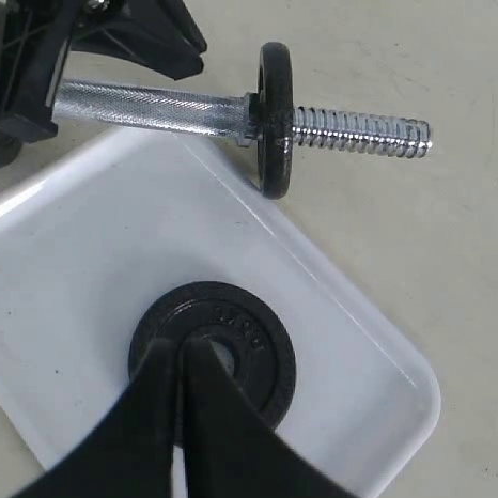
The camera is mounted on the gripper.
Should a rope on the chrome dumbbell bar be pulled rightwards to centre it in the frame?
yes

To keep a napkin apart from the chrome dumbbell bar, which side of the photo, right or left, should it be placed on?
right

